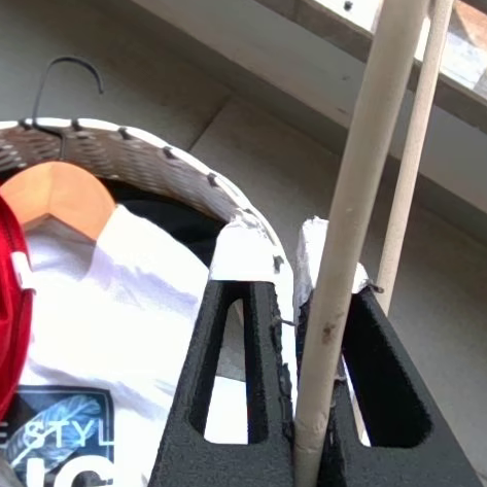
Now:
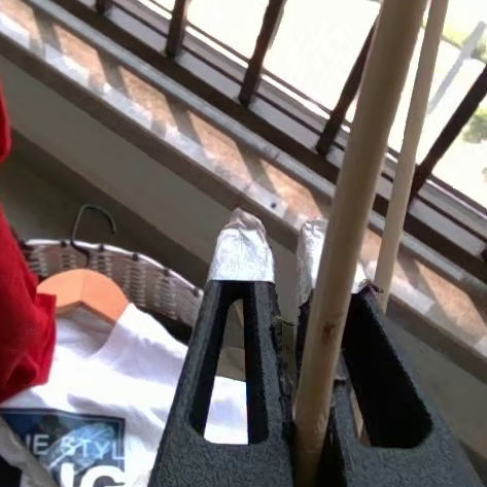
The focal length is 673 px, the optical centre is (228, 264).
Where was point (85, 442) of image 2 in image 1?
[60, 425]
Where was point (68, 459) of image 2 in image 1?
[35, 453]
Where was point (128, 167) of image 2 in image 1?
out of view
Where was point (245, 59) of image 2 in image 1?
out of view
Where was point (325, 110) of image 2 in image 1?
out of view
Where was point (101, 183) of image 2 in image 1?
out of view
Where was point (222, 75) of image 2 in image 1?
out of view
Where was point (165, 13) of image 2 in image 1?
out of view
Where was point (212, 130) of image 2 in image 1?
out of view
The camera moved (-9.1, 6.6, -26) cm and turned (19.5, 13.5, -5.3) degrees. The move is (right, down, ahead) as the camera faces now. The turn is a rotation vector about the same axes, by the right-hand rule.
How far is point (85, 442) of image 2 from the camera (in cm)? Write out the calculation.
Same point in image 1: (60, 425)
Lens distortion: small
With the camera's turn undone = (60, 425) rotated by (-19.5, -13.5, 5.3) degrees = (-201, 705)
Shift in x = -201 − 85 = -286 px
Pixels from centre = -201 − 228 = -429 px
Depth = (focal length × move right − pixels from centre × move ahead) ÷ shift = (673 × (-9.1) − (-429) × (-26)) ÷ (-286) = (-6124.3 − 11154) ÷ (-286) = -17278.3 ÷ (-286) = 60.4 cm
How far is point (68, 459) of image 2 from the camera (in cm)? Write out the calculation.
Same point in image 1: (35, 453)
Lens distortion: small
With the camera's turn undone = (35, 453) rotated by (-19.5, -13.5, 5.3) degrees = (-247, 748)
Shift in x = -247 − 68 = -315 px
Pixels from centre = -247 − 228 = -475 px
Depth = (focal length × move right − pixels from centre × move ahead) ÷ shift = (673 × (-9.1) − (-475) × (-26)) ÷ (-315) = (-6124.3 − 12350) ÷ (-315) = -18474.3 ÷ (-315) = 58.6 cm
